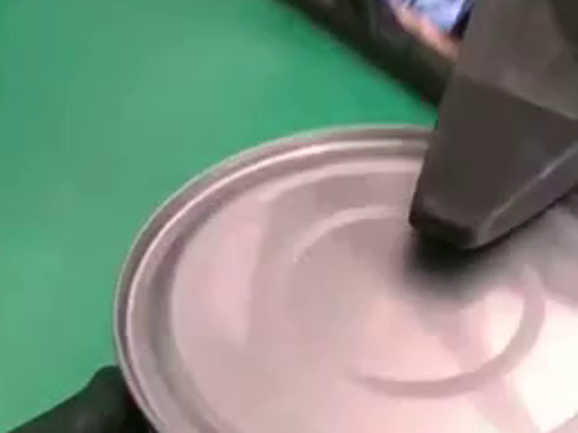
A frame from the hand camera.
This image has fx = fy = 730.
Camera-to-lid @ (x=330, y=319) range? Estimated at 0.100m.
Where along the depth axis is the spot at pixel (x=518, y=48), counting from the camera? Close to 0.134m.
how far the lid @ (x=330, y=319) from the spot at pixel (x=39, y=348) They're about 0.111m apart.
How far into the scene is the spot at pixel (x=518, y=152), counting from the camera? 0.116m.
